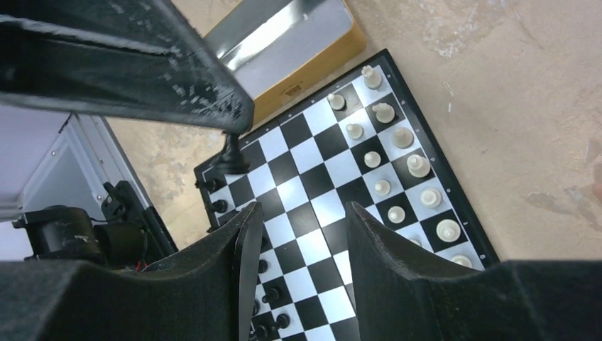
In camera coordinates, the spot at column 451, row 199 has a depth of 28.0 centimeters.
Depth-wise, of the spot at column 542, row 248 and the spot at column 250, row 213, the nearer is the spot at column 250, row 213.
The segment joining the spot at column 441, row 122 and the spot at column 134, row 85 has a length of 27.8 centimeters.
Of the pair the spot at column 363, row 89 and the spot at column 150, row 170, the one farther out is the spot at column 150, row 170.
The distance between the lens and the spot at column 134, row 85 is 10.0 centimeters.
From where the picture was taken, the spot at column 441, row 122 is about 30.3 centimeters away.
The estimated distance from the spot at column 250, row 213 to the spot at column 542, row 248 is 27.0 centimeters.
